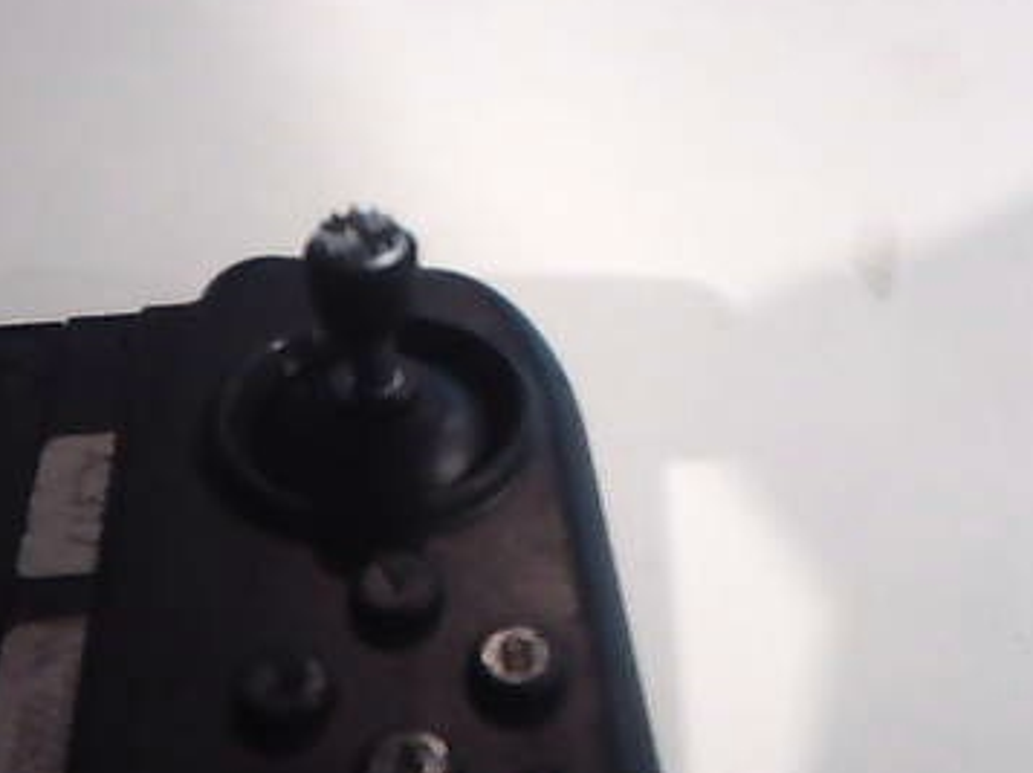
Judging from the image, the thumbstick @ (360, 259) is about 1.7 centimeters long.
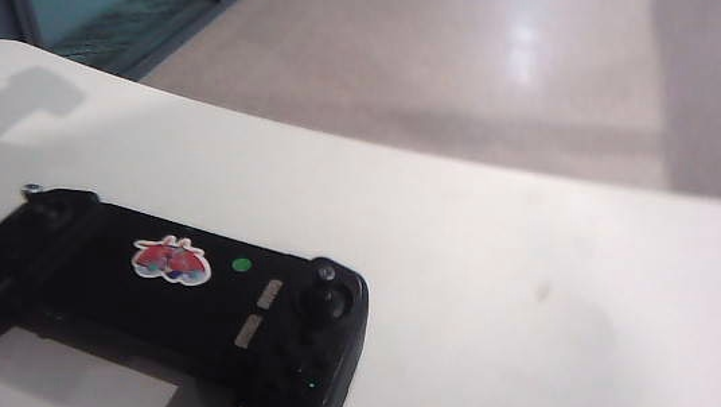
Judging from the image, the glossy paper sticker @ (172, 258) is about 4.1 centimeters long.
